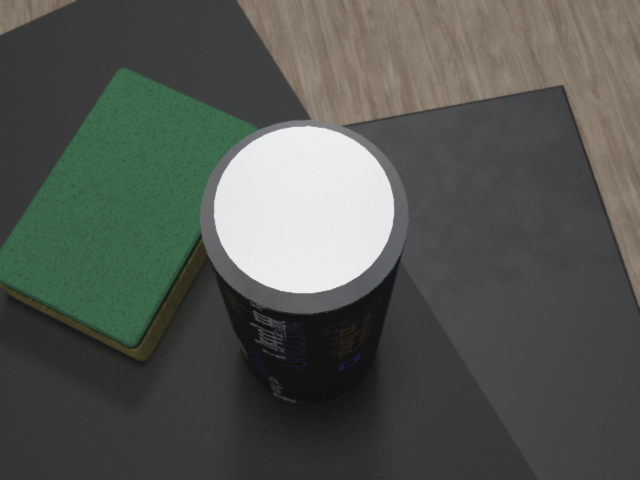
For the can at (305, 253) versus the sponge at (122, 215), closer to the camera is the can.
The camera is separated from pixel (214, 256) by twenty-two centimetres.
Seen from the camera, pixel (102, 225) lies at a depth of thirty-four centimetres.
The range from the camera to pixel (210, 314) is thirty-five centimetres.
Pixel (231, 141) sits thirty-five centimetres from the camera.
The image puts pixel (146, 146) at a depth of thirty-five centimetres.
Relative to the camera, pixel (161, 154) sits at a depth of thirty-five centimetres.
From the lens, pixel (221, 249) is about twenty-two centimetres away.
